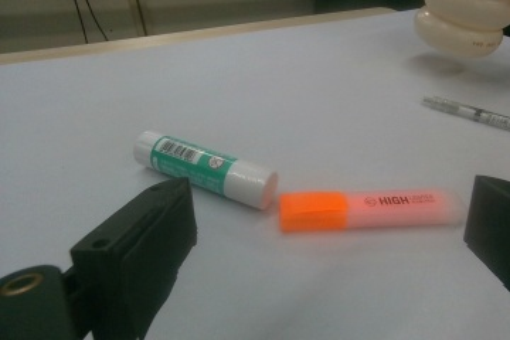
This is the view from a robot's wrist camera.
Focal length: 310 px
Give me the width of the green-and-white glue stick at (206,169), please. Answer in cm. ~2.4 centimetres.
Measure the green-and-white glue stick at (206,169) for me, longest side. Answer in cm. ~9.9 centimetres.
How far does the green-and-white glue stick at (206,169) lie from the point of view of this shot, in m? ~0.190 metres.
